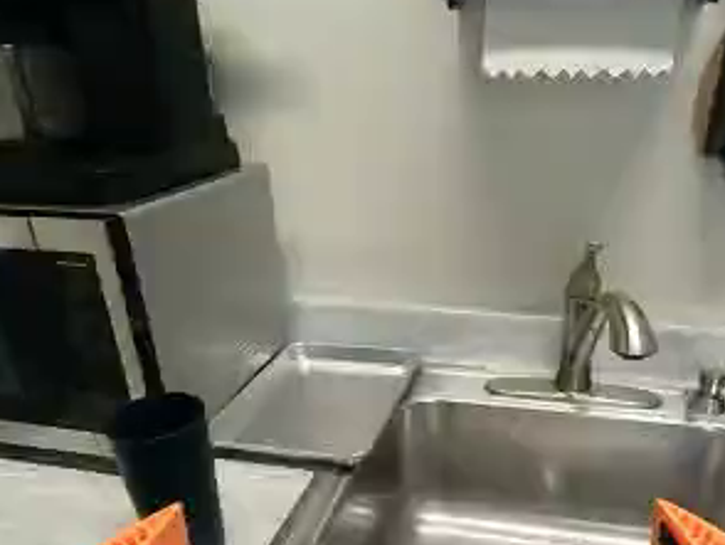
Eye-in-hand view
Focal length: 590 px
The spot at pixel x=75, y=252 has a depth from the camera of 24.7 inches.
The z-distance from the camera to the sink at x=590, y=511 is 32.3 inches.
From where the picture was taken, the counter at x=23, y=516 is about 25.9 inches away.
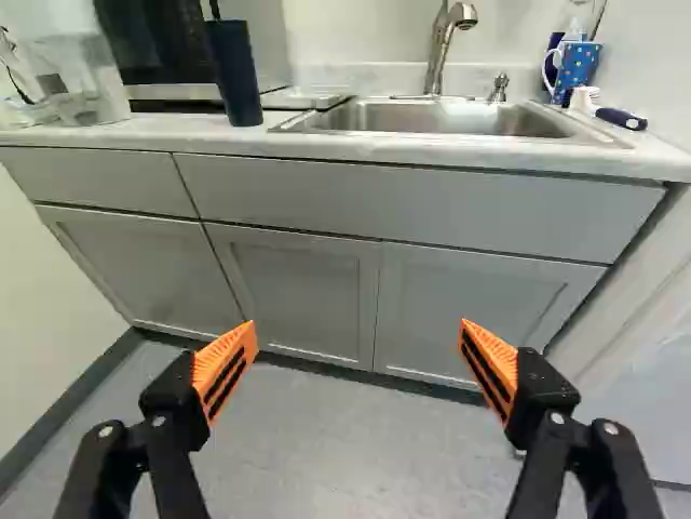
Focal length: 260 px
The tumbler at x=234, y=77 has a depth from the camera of 18.9 inches.
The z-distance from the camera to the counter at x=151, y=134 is 20.4 inches.
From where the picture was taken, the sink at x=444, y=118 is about 30.9 inches away.
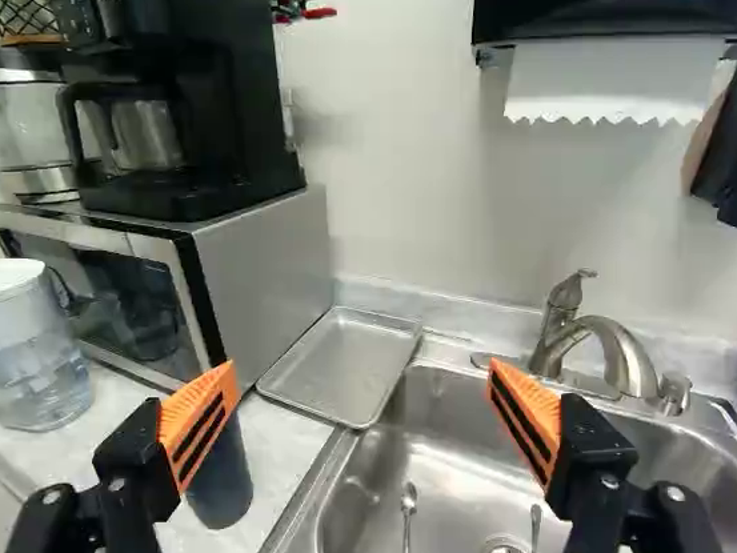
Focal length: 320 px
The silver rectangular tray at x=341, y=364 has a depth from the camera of 25.3 inches.
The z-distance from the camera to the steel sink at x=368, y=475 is 20.3 inches.
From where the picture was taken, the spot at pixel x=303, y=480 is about 16.6 inches away.
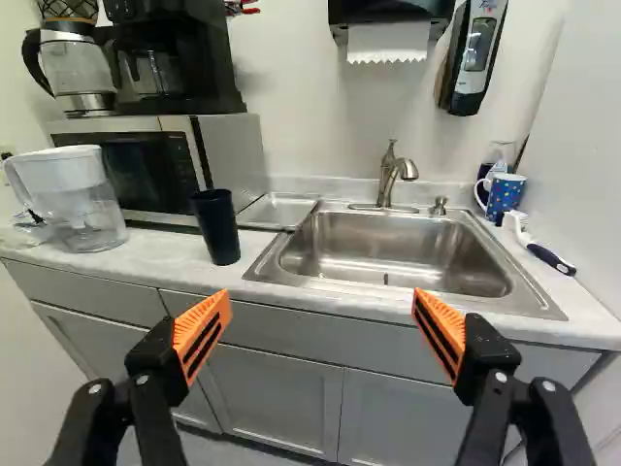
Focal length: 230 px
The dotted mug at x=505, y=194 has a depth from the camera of 27.5 inches.
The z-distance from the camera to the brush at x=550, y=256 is 20.9 inches.
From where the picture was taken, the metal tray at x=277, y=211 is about 34.1 inches away.
